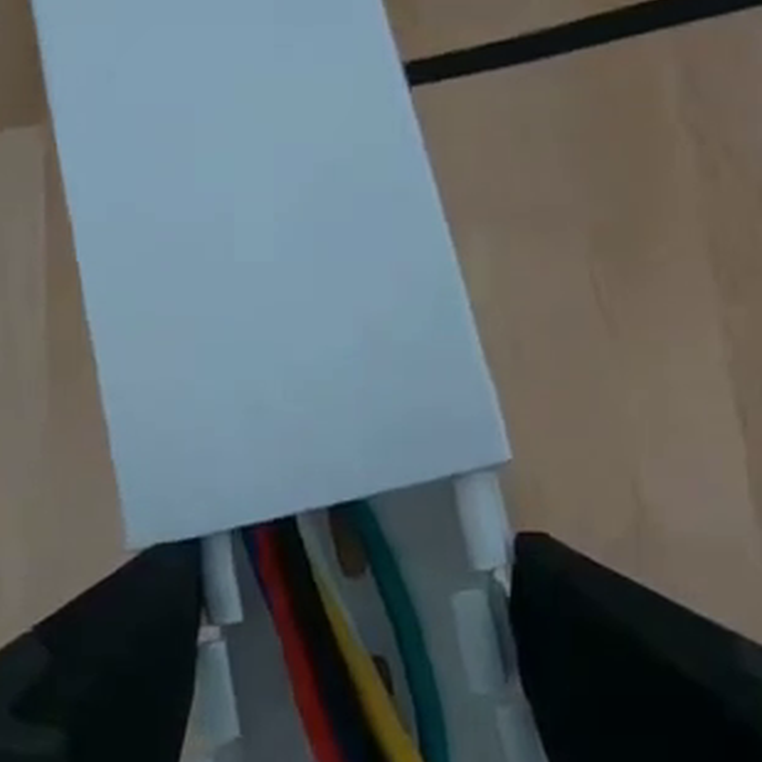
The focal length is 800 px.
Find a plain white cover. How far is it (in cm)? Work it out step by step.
Location: (299, 383)
Endpoints: (81, 267), (437, 202)
Apparent size = sqrt((437 - 81)^2 + (267 - 202)^2) = 362 px
Real size ≈ 4.8 cm
Distance = focal length * real size / apparent size = 800 * 4.8 / 362 = 10.6 cm
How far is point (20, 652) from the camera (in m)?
0.07
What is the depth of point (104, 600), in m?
0.08
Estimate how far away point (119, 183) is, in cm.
10.8
